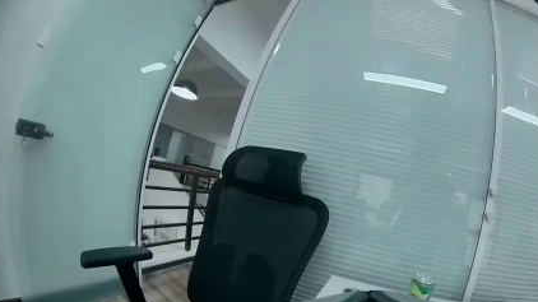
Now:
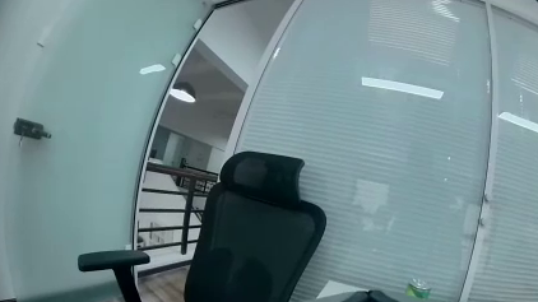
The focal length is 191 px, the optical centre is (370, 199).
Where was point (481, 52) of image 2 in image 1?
[484, 46]
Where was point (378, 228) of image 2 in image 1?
[381, 223]
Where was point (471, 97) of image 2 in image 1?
[475, 91]
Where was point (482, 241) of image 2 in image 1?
[486, 236]
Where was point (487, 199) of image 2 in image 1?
[492, 193]
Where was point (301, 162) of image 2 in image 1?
[303, 156]
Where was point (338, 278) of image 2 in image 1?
[341, 273]
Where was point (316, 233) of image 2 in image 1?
[319, 228]
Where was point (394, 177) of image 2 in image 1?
[398, 171]
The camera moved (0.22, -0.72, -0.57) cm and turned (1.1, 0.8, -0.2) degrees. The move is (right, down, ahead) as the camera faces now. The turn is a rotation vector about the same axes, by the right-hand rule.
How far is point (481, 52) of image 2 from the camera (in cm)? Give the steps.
In image 1: (484, 46)
Lens distortion: too large to triangulate
Depth ≈ 72.4 cm
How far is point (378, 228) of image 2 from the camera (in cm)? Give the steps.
In image 1: (381, 223)
Lens distortion: small
Without the rotation = (381, 223) rotated by (-1.1, -0.8, 0.2) degrees = (378, 227)
Parallax in y = 227 - 228 = -1 px, too small to triangulate
Depth ≈ 71.0 cm
